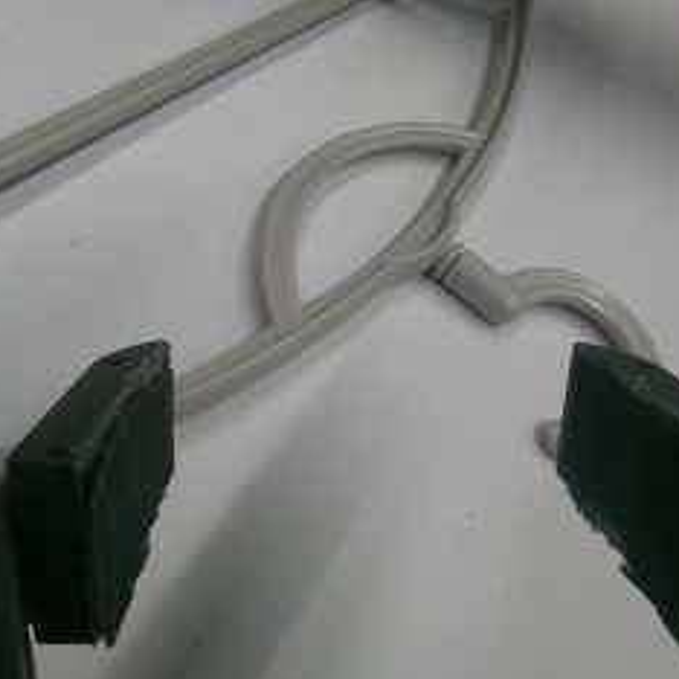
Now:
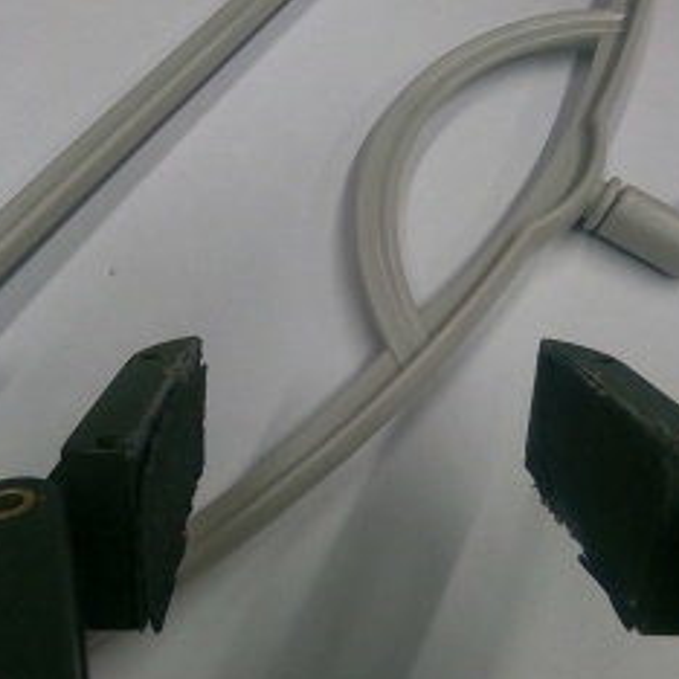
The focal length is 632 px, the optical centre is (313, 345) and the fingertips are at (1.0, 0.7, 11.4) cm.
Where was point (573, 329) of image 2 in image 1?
[419, 348]
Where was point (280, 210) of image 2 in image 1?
[205, 213]
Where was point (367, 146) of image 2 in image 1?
[279, 186]
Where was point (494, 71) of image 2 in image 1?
[387, 153]
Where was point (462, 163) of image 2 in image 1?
[352, 211]
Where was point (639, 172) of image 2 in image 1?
[478, 244]
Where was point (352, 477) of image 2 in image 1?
[225, 418]
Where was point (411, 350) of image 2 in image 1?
[289, 328]
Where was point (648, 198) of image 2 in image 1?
[481, 262]
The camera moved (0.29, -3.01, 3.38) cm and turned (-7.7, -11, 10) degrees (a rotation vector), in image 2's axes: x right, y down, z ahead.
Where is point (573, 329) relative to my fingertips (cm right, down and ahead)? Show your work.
Match in image 1: (419, 348)
Lens distortion: small
Corrected for the turn = (419, 348) rotated by (7.7, 11, -10) degrees = (542, 230)
Shift in y = 230 − 329 = -99 px
Pixels from centre = 230 − 345 = -115 px
Depth = (focal length × move down − pixels from centre × move ahead) / shift = (632 × (-3.01) − (-115) × 3.38) / (-99) = (-1902.32 − (-388.7)) / (-99) = -1513.62 / (-99) = 15.3 cm
Right of the camera = (x − centre x) × depth / focal length = (573 − 313) × 15.3 / 632 = 6.3 cm
Down from the camera = (y − centre y) × depth / focal length = (329 − 345) × 15.3 / 632 = -0.4 cm
Offset = (right, down, depth) − fingertips = (6.3, -0.4, 15.3) − (1.0, 0.7, 11.4) = (5.3, -1.1, 3.9) cm
Between the fingers? no
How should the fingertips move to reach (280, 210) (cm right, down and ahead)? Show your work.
Match in image 1: (205, 213)
Lens distortion: small
Corrected for the turn = (205, 213) rotated by (7.7, 11, -10) degrees = (296, 136)
Shift in y = 136 − 210 = -74 px
Pixels from centre = 136 − 345 = -209 px
Depth = (focal length × move down − pixels from centre × move ahead) / shift = (632 × (-3.01) − (-209) × 3.38) / (-74) = (-1902.32 − (-706.42)) / (-74) = -1195.9 / (-74) = 16.2 cm
Right of the camera = (x − centre x) × depth / focal length = (280 − 313) × 16.2 / 632 = -0.8 cm
Down from the camera = (y − centre y) × depth / focal length = (210 − 345) × 16.2 / 632 = -3.5 cm
Offset = (right, down, depth) − fingertips = (-0.8, -3.5, 16.2) − (1.0, 0.7, 11.4) = (-1.8, -4.2, 4.8) cm
Between the fingers? no
